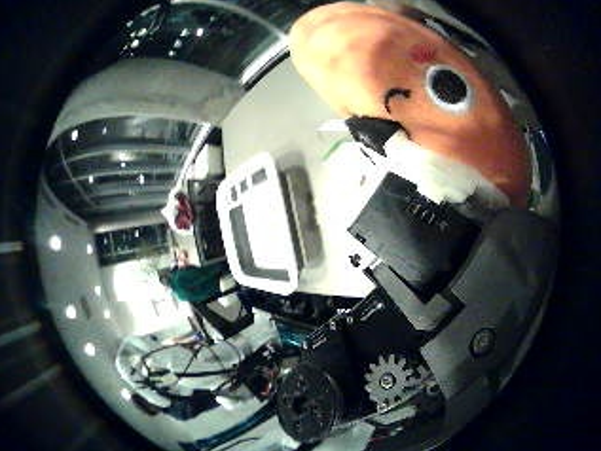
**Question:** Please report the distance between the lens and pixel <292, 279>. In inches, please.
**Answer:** 13.1in.

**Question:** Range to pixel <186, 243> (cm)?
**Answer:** 152.2cm.

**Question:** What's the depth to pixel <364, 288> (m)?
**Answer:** 0.353m.

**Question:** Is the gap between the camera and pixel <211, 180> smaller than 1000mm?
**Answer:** No.

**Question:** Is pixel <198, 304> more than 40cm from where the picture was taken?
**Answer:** Yes.

